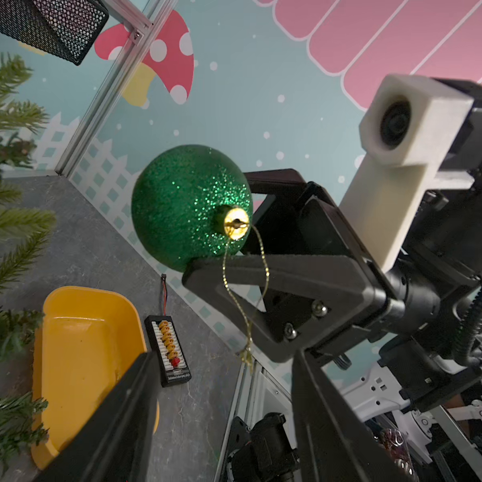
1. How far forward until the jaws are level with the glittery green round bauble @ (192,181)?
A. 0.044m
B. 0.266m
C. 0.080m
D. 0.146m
A.
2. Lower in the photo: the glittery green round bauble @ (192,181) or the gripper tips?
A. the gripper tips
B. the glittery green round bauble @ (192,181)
A.
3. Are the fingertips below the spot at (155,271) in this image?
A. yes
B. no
A.
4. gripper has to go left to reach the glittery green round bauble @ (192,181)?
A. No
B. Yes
B.
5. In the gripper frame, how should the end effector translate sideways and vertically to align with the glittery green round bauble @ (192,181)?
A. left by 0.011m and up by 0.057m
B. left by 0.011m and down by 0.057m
A.
